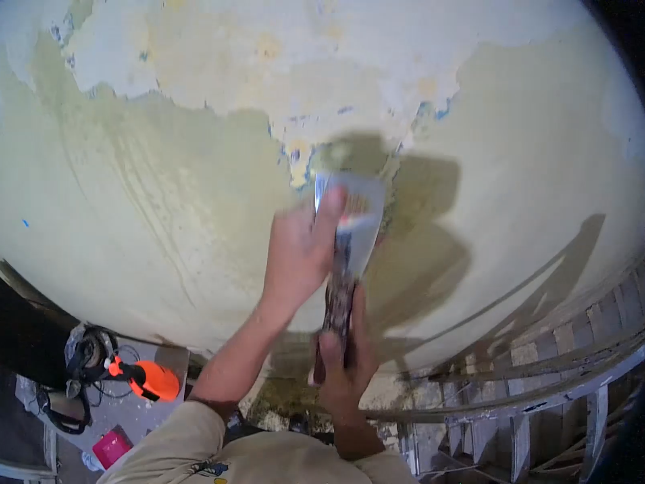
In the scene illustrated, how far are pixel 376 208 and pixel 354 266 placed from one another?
5.5 cm

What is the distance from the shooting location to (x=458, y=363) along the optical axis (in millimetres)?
1239

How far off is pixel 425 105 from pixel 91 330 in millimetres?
1287

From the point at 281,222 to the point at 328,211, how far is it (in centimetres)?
3.9

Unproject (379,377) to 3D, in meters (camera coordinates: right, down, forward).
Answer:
(0.371, 0.816, 1.319)

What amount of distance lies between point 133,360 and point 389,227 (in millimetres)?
997

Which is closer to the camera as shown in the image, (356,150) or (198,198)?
(356,150)

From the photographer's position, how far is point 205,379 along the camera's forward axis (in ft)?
0.817

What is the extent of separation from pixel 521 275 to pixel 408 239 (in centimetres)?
32.0

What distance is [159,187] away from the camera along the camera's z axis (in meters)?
0.206

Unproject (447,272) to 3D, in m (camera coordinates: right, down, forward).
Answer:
(0.204, 0.048, 0.363)

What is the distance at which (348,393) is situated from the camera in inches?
8.31

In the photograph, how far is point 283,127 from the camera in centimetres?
17.3

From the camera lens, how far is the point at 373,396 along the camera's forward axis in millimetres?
1257

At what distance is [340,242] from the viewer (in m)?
0.219

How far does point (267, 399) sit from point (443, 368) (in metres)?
1.067

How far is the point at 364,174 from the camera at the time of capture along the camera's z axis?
210 mm

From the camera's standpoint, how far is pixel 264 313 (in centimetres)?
20.8

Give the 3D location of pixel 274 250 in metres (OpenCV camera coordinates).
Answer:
(-0.040, 0.007, 0.207)
